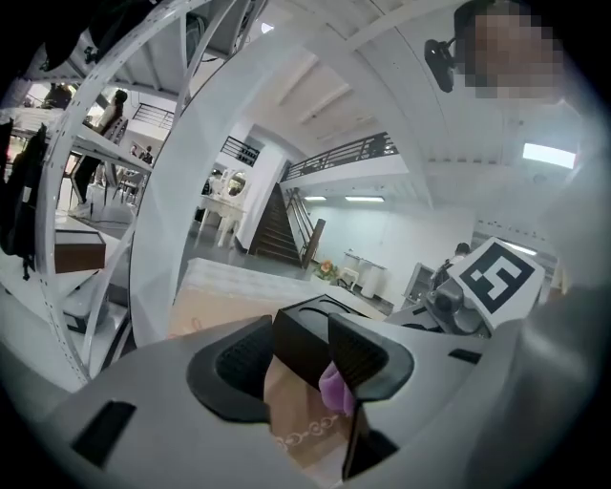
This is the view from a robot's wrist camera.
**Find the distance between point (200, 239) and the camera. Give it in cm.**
230.3 cm

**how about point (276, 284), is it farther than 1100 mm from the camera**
nope

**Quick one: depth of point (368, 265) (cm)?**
323.5 cm

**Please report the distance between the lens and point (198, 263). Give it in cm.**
41.8 cm

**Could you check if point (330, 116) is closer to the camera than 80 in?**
nope

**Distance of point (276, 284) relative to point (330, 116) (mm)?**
5947 mm

